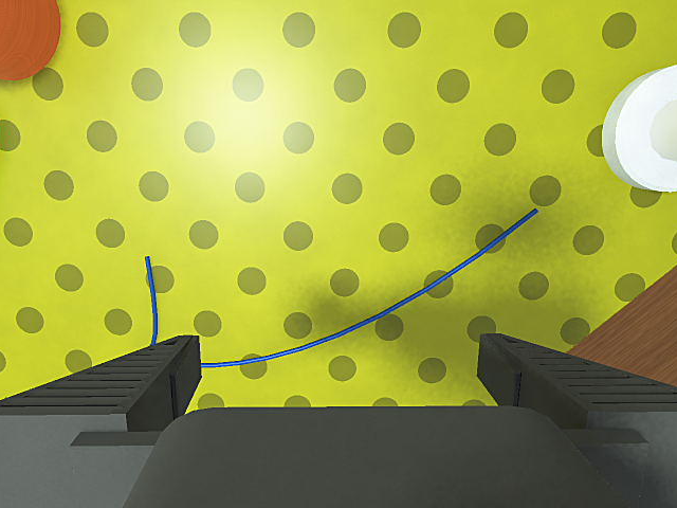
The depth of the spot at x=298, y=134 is 358 millimeters.
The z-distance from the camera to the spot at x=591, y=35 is 350 millimeters.
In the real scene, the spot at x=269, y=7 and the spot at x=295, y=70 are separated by 48 millimeters, point to point.
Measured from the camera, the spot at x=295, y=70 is 347 millimeters away.
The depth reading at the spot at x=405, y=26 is 344 millimeters.
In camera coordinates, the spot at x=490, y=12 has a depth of 344 millimeters.
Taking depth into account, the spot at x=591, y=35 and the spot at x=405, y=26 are 136 millimeters apart.
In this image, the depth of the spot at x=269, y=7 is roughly 337 millimeters.
